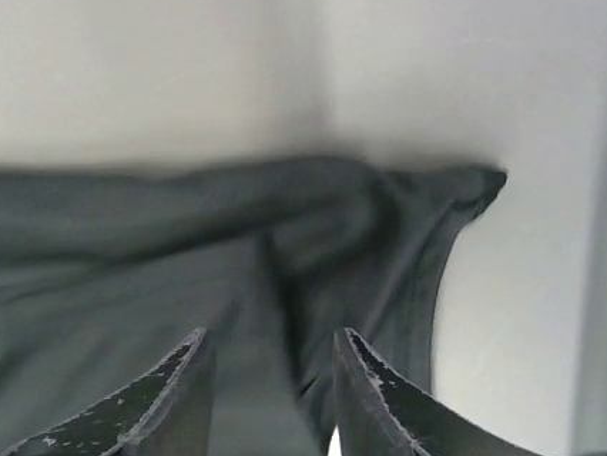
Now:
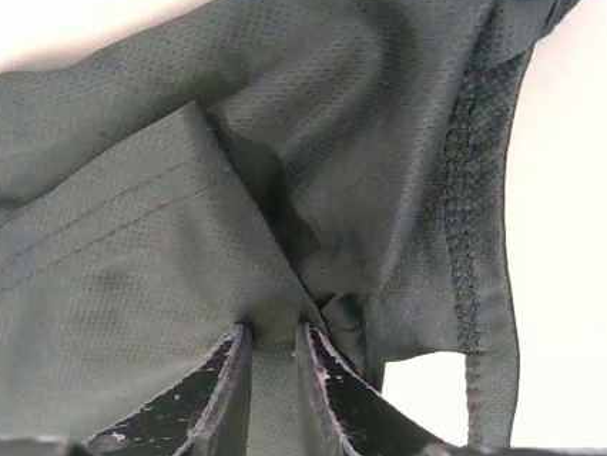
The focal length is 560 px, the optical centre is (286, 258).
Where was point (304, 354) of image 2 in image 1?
moved
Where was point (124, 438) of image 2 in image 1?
on the gripper
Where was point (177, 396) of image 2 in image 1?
on the gripper
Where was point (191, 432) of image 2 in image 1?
on the gripper
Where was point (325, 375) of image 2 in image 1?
on the gripper
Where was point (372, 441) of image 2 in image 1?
on the gripper
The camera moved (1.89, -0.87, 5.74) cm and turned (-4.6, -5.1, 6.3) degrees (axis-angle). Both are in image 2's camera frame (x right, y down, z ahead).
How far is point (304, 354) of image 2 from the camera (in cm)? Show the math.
Same point in image 1: it moved, so can't triangulate
Estimated depth ≈ 12.9 cm
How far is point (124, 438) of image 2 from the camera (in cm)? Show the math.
Same point in image 1: it moves with the camera, so can't triangulate
Estimated depth ≈ 7.7 cm
